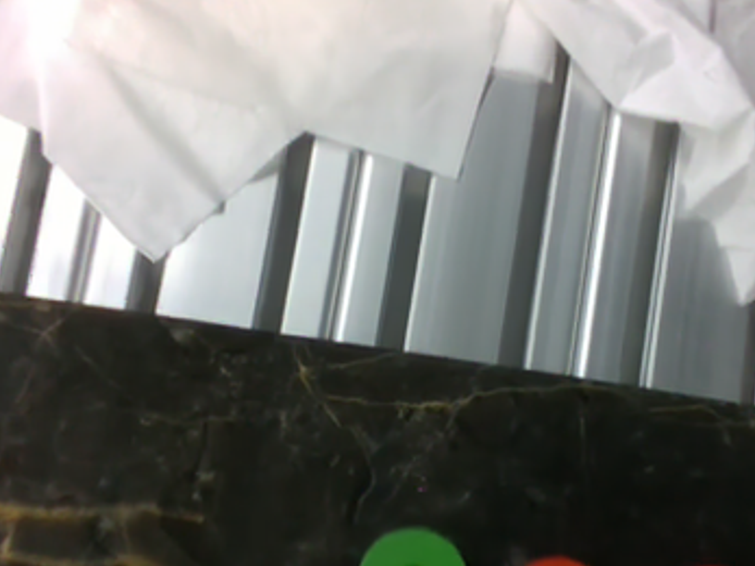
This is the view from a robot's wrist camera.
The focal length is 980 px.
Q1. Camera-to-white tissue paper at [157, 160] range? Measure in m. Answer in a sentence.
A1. The camera is separated from the white tissue paper at [157, 160] by 0.315 metres.

